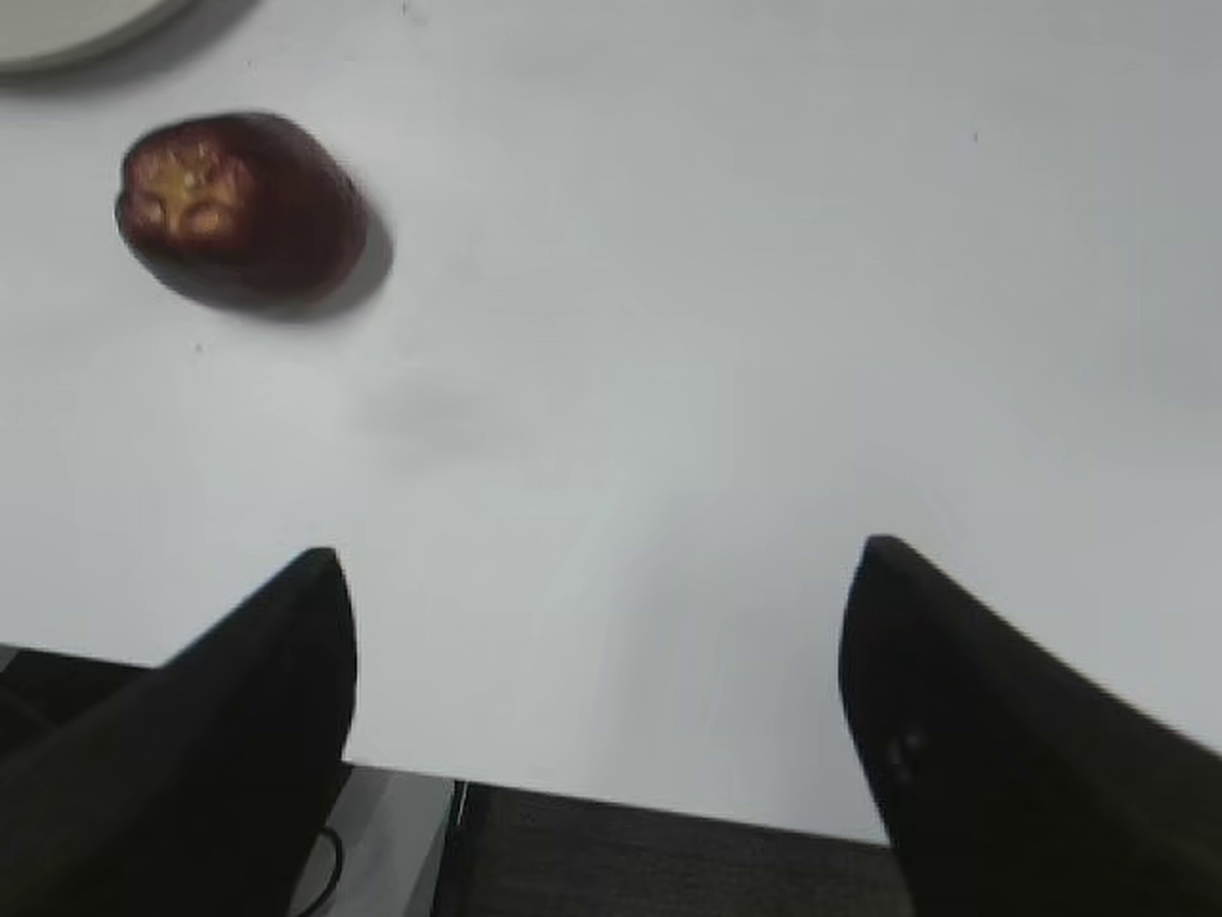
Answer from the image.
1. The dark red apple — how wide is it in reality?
2.3 in.
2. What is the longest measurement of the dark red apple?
3.3 in.
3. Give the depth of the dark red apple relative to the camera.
11.0 in.
